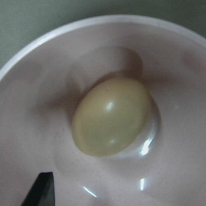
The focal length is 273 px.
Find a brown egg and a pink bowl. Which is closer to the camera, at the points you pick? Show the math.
Brown egg: pixel (111, 116), depth ≈ 16.3 cm
Pink bowl: pixel (12, 92), depth ≈ 14.3 cm
Comparison: 14.3 < 16.3
Closer: pink bowl
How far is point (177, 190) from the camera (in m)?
0.18
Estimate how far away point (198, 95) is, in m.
0.17
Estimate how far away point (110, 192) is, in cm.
19.9
